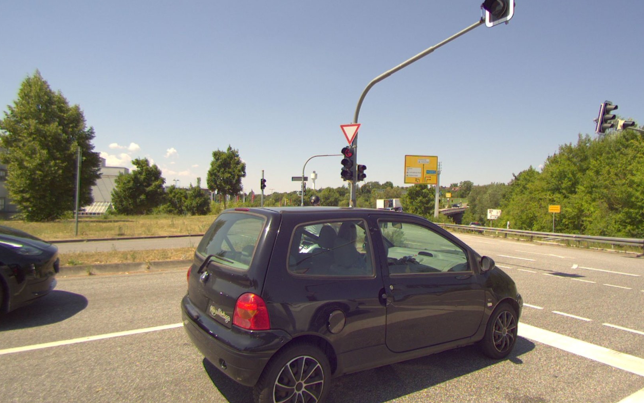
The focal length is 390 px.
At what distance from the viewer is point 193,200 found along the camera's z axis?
5220cm

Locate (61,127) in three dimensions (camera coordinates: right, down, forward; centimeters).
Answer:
(-1520, -414, 2303)

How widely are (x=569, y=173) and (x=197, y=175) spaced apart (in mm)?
44303

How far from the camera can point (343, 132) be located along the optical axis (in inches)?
563

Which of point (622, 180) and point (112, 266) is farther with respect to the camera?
point (622, 180)

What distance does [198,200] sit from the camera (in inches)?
2082

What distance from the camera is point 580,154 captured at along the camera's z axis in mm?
40584

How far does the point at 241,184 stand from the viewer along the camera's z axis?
1806 inches

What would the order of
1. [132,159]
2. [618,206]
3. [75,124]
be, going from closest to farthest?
[75,124]
[618,206]
[132,159]

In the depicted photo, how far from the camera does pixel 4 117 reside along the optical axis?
22.2 meters

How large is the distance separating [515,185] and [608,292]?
216 feet

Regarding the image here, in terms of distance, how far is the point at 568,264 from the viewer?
37.0 ft

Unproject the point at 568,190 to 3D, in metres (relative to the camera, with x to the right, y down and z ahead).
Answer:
(24.84, -1.01, 38.90)

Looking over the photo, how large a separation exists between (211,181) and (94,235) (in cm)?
3052

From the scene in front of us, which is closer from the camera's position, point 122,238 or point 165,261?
point 165,261

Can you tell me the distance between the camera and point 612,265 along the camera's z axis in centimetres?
1178

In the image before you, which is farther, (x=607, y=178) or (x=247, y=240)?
(x=607, y=178)

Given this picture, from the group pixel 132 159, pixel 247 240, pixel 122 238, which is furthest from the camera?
pixel 132 159

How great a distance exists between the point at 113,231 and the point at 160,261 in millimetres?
8266

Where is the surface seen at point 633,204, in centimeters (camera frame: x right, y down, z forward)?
(2213, 24, 2737)

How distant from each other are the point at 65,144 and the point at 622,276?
26375 millimetres

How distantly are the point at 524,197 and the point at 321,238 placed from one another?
152 feet

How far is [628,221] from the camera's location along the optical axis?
27791 mm
